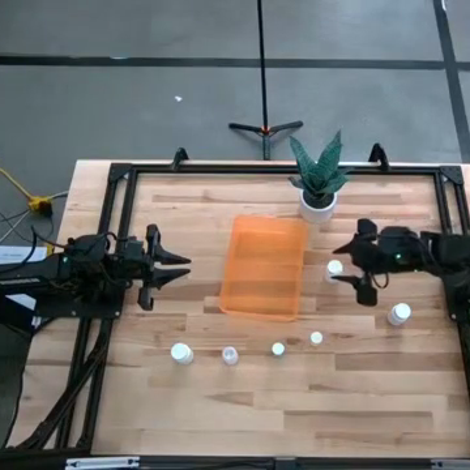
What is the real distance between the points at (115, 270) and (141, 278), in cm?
5.4
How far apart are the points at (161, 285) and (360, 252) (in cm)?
42.6
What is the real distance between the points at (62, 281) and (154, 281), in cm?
19.2
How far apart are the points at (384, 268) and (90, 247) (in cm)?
58.5
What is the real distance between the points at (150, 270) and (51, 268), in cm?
19.8
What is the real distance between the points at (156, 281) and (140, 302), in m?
0.054
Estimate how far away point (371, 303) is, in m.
0.890
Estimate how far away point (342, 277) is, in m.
0.930
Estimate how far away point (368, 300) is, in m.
0.874
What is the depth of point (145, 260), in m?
0.904
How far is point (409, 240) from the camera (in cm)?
77.7
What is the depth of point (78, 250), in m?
0.792
